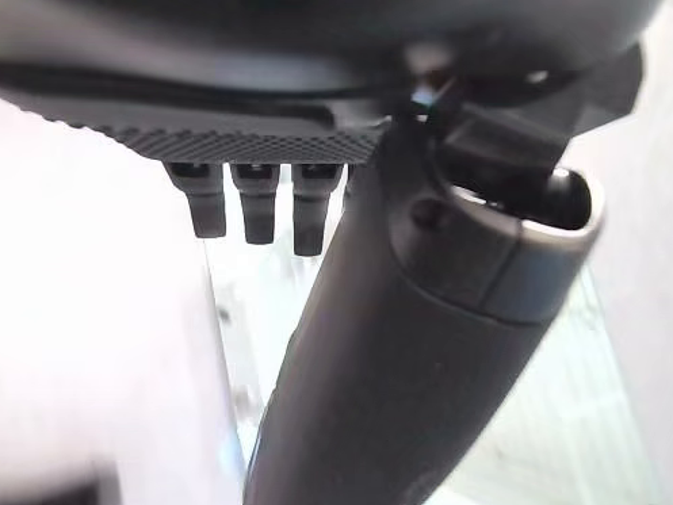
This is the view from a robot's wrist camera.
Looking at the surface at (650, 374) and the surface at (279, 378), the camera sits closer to the surface at (279, 378).
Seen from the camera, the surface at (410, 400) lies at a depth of 3 inches.
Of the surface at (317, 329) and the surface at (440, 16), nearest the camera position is the surface at (440, 16).
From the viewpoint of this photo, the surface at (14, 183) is 16 inches away.
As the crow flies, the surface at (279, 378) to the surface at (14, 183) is 18 inches.
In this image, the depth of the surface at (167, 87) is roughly 2 inches.
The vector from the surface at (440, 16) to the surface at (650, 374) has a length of 14 inches.
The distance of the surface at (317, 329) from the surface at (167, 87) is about 2 inches.
